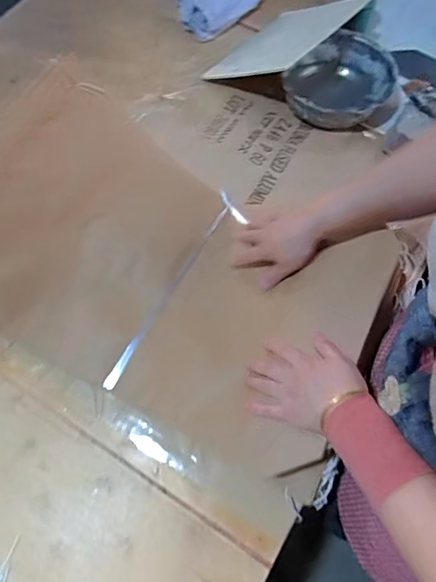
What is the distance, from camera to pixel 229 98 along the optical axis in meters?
0.910

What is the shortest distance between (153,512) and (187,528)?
0.049m

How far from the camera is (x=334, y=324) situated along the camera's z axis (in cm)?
54.2

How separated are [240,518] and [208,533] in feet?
0.152

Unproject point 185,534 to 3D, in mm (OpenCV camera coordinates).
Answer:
(-42, 318, 596)

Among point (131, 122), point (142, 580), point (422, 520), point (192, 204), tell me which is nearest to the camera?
point (422, 520)

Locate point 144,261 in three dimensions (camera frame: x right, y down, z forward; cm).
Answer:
(-11.5, -4.6, 71.3)

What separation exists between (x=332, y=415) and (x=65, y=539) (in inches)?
15.47

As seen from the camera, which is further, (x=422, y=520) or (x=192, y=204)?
(x=192, y=204)

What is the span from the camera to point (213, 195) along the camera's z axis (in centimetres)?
77.5

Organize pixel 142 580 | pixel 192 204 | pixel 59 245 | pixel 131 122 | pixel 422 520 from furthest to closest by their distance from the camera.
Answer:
pixel 131 122, pixel 192 204, pixel 59 245, pixel 142 580, pixel 422 520

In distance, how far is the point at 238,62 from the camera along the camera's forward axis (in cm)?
88.8

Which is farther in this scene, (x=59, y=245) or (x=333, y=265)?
(x=59, y=245)

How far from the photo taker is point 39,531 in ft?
1.950

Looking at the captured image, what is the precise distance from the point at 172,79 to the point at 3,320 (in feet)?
1.970

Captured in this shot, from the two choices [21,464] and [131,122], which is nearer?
[21,464]

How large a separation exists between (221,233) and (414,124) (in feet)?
1.351

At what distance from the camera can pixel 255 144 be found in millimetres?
847

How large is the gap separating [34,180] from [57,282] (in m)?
0.145

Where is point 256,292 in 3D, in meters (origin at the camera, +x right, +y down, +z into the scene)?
(0.053, 0.001, 0.625)

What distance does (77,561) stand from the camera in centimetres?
57.9

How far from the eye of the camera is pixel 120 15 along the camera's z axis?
1.044 meters

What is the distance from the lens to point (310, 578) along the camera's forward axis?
1149 millimetres
